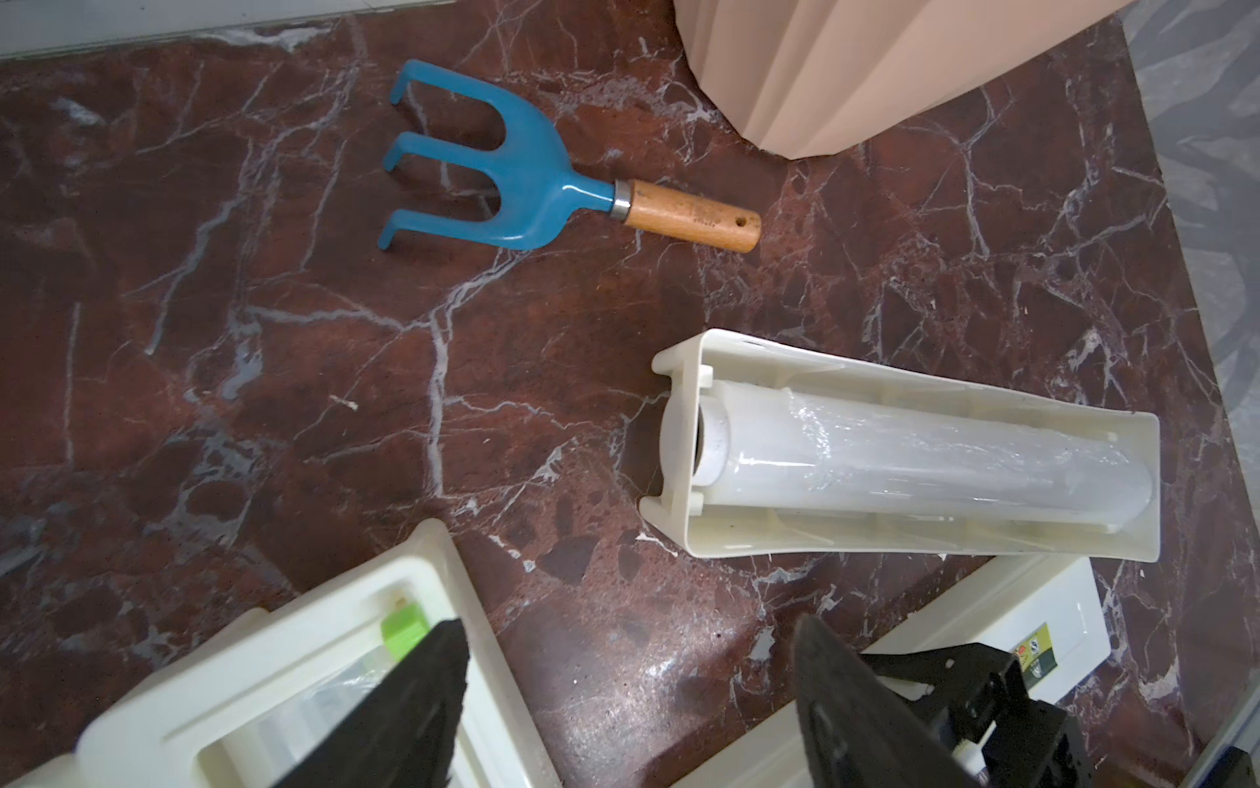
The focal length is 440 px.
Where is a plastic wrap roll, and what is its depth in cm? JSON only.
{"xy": [794, 450], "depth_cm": 20.1}
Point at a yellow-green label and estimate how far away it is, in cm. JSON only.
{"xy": [1034, 652], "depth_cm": 28.4}
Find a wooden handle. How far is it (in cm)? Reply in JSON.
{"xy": [667, 211], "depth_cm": 23.1}
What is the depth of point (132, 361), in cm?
17.7
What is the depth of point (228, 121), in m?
0.191
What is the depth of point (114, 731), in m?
0.114
